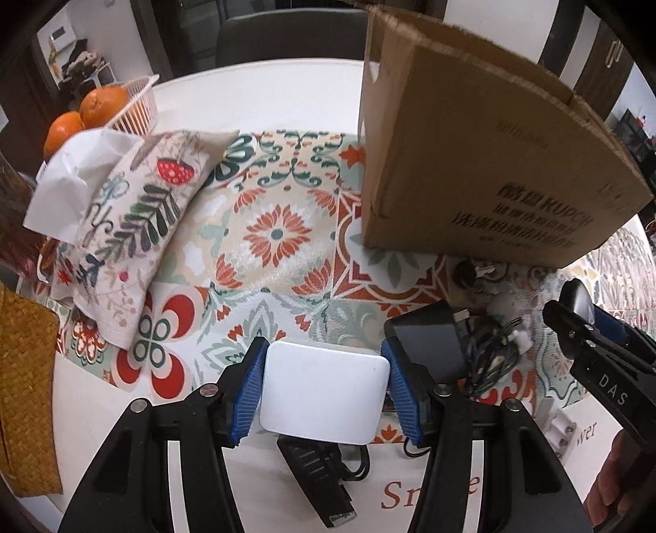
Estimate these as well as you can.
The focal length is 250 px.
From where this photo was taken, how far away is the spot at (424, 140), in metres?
0.088 metres
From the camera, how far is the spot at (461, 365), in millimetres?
128 millimetres
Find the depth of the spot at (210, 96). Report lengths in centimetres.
30.0 centimetres
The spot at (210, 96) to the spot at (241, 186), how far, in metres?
0.254 metres
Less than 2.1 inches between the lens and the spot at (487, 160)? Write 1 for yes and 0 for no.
0
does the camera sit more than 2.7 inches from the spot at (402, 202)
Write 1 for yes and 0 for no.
1
